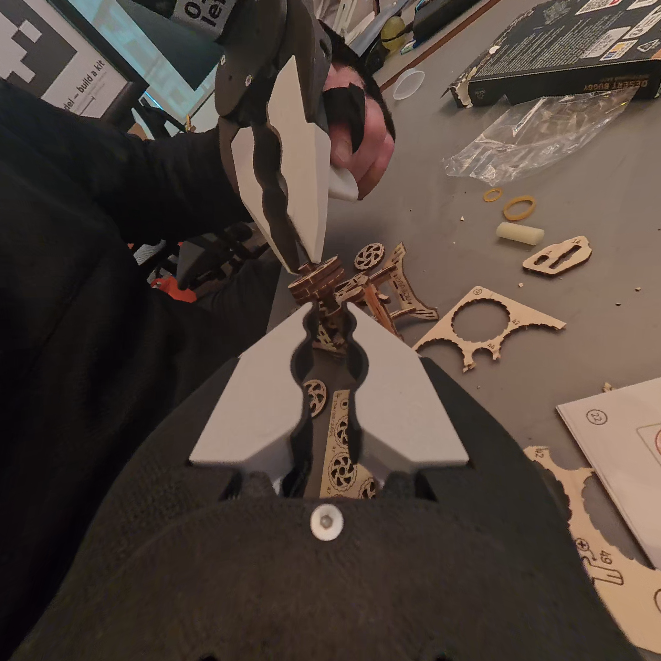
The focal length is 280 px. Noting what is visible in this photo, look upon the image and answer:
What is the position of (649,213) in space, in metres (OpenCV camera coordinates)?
(0.172, -0.063, 0.149)

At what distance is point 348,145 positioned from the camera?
0.533ft

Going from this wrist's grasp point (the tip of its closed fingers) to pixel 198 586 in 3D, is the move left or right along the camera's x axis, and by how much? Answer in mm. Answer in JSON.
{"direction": "left", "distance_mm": 20}

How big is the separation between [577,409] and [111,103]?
31.28 inches

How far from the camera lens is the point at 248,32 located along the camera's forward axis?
15.9 cm

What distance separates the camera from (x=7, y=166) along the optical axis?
0.743ft

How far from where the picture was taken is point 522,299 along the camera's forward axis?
0.545 feet

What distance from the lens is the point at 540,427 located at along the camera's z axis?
132 millimetres

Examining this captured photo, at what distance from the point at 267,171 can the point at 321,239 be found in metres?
0.062

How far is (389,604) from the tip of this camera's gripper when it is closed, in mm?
125

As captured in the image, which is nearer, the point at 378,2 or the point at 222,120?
the point at 222,120

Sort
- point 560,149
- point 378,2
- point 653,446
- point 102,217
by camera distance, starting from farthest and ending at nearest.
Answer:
point 378,2 → point 102,217 → point 560,149 → point 653,446

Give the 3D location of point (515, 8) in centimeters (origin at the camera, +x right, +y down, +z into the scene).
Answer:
(22.7, -39.5, 34.0)

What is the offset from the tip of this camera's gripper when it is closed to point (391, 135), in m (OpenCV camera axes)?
(0.047, -0.136, 0.061)

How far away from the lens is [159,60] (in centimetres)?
352.5

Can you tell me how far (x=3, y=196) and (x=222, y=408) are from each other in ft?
0.943

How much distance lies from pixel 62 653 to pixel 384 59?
2.450ft

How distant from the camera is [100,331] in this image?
0.733 feet

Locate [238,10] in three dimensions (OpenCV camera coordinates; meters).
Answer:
(-0.054, -0.189, 0.163)

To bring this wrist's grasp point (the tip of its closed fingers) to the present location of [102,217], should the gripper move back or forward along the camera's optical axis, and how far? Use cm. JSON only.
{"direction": "forward", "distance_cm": 13.1}

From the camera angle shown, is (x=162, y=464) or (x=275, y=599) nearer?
(x=275, y=599)

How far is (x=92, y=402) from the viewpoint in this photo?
20.3 centimetres

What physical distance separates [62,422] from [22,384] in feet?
0.110

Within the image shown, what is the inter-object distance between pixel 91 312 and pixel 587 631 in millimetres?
302

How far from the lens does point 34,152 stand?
0.250 meters

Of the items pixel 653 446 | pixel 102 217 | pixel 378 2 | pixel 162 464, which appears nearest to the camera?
pixel 162 464
